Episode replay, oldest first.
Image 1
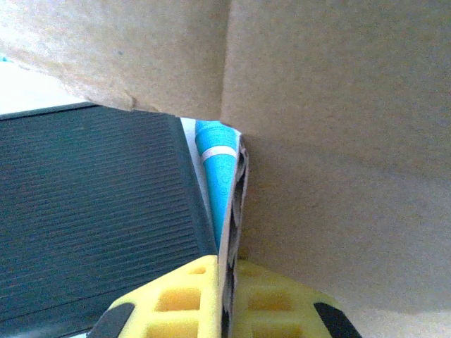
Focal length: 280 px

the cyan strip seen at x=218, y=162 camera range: 27 cm
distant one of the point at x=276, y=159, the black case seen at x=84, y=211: The black case seen at x=84, y=211
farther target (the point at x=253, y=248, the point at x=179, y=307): The point at x=253, y=248
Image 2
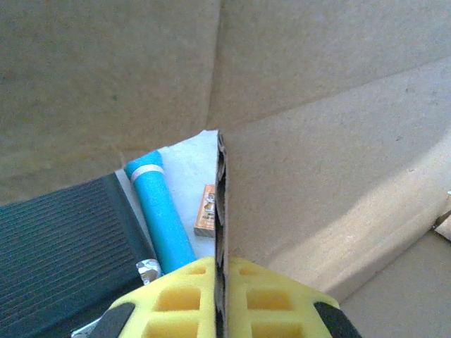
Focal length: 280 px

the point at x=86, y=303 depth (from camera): 17 cm
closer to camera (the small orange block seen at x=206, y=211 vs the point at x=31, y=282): The point at x=31, y=282
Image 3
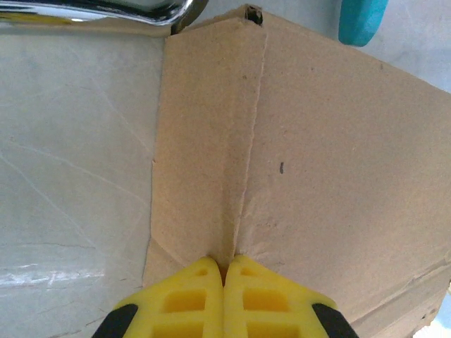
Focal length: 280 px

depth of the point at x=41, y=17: 8 cm
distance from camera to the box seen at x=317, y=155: 11 cm
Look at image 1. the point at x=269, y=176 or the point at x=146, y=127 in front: The point at x=269, y=176
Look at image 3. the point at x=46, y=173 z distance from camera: 9 cm
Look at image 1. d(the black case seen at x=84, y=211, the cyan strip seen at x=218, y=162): 13 cm
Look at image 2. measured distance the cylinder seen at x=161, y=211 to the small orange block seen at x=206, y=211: 5 cm
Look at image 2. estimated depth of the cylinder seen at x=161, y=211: 26 cm
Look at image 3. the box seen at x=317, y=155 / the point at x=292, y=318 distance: 7 cm
